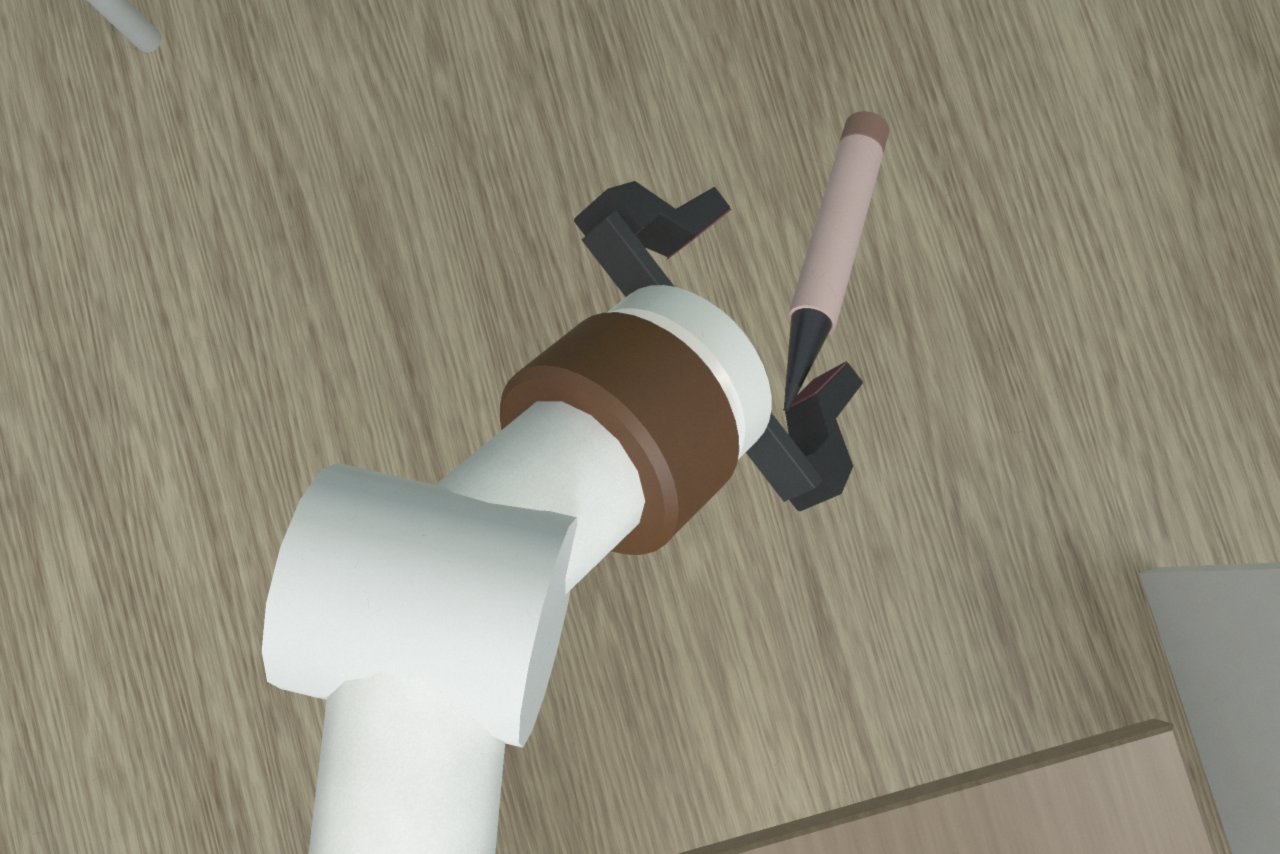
Of the marker at (833, 244) and point (333, 746), which lies nearer to the camera?
Answer:
point (333, 746)
Looking at this photo, what's the depth of point (1273, 595)?
Answer:
100.1 cm
distance from point (333, 746) to the marker at (833, 244)?
Answer:
26.6 cm
What's the z-distance of point (535, 594) from the camera?
Answer:
35.9 cm
Now determine: point (567, 371) or point (178, 734), which is farther from the camera?
Answer:
point (178, 734)
From this vantage point, how far off is point (994, 15)?
Answer:
136.8 cm
What's the camera's distance to point (439, 166)?
Answer:
137.9 cm
